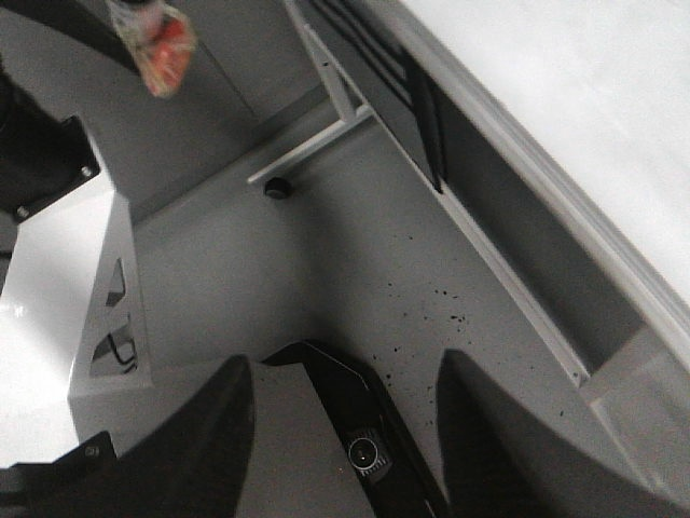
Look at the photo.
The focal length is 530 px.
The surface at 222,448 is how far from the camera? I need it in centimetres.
The surface at 222,448 sits about 8.8 centimetres away.
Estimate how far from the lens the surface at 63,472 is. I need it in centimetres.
The depth is 34.3 centimetres.
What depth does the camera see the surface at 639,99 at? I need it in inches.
Depth: 8.8 inches.
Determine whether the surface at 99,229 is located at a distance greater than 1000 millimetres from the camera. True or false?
false
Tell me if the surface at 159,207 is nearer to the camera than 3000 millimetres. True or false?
true
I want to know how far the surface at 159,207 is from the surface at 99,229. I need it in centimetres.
It's about 97.6 centimetres.
